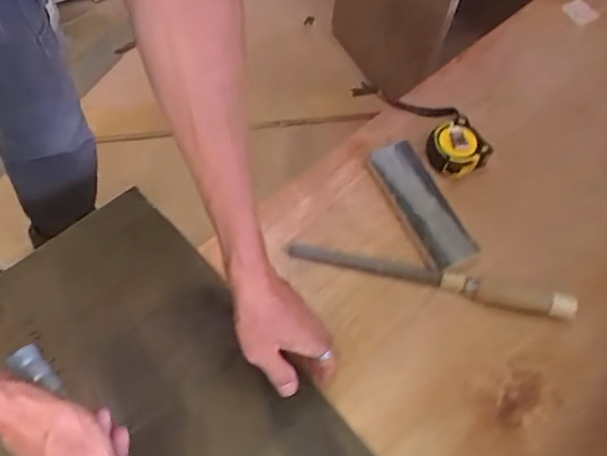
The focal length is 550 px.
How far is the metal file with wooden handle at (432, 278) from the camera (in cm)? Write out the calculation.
Endpoints: (285, 251), (577, 310)
Real span: about 36.0 cm
Span in pixels = sqrt((577 - 285)^2 + (310 - 251)^2) = 298 px
Distance = focal length * real span / span in pixels = 550 * 36.0 / 298 = 66.4 cm
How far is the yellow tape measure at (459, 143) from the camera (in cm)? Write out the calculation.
Endpoints: (435, 127), (474, 170)
Real span: about 7.7 cm
Span in pixels = sqrt((474 - 435)^2 + (170 - 127)^2) = 58 px
Distance = focal length * real span / span in pixels = 550 * 7.7 / 58 = 73.0 cm
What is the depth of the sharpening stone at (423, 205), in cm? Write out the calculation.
Endpoints: (381, 147), (460, 265)
Real span: about 17.9 cm
Span in pixels = sqrt((460 - 381)^2 + (265 - 147)^2) = 142 px
Distance = focal length * real span / span in pixels = 550 * 17.9 / 142 = 69.3 cm
